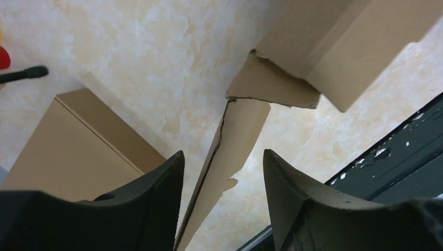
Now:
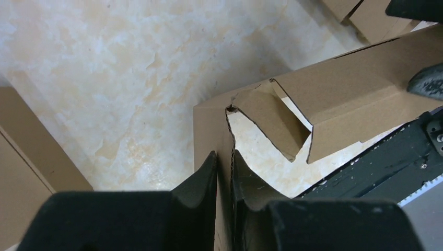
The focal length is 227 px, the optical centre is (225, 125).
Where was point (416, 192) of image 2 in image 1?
out of view
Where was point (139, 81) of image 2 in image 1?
[180, 52]
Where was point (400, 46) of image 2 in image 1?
out of view
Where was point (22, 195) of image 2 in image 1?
[115, 173]
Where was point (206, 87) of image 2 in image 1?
[247, 38]
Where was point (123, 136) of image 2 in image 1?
[180, 109]
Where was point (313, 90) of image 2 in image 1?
moved
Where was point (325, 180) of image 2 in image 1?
[419, 114]
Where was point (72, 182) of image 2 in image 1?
[149, 159]
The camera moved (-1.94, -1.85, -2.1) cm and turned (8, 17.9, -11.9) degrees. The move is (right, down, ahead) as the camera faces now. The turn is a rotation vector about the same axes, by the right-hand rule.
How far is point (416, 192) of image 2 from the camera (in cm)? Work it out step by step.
Same point in image 1: out of view, so can't triangulate
Depth by eye ≈ 39.4 cm
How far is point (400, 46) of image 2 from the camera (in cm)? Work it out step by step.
Same point in image 1: out of view, so can't triangulate
Depth by eye ≈ 13.1 cm
